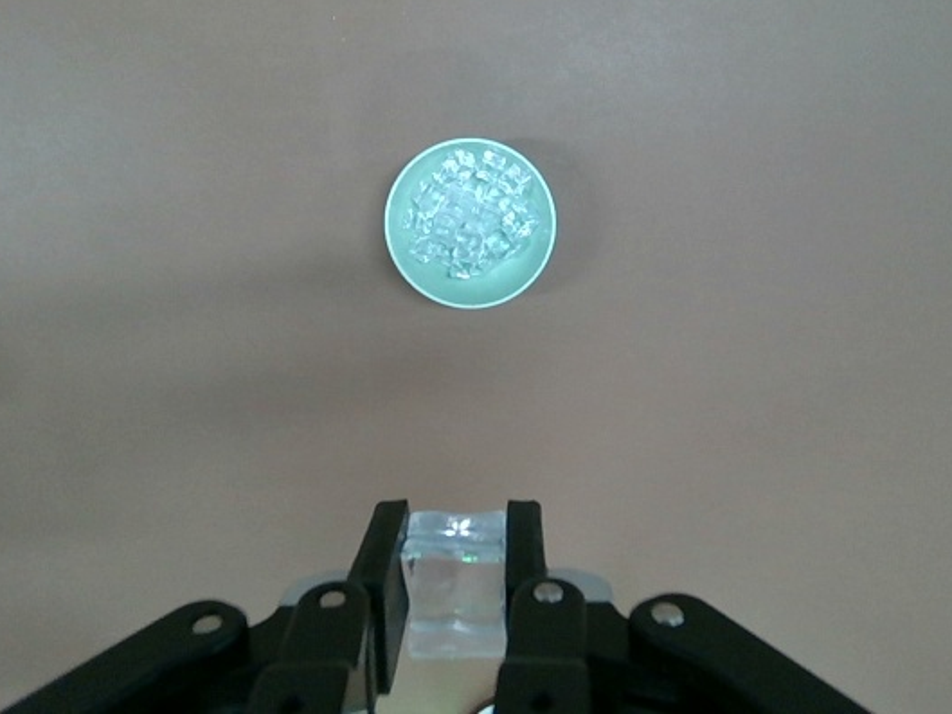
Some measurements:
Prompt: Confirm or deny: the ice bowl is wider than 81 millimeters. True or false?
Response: True.

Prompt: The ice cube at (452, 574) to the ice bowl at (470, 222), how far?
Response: Straight line: 438 millimeters.

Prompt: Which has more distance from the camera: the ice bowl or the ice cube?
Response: That would be the ice bowl.

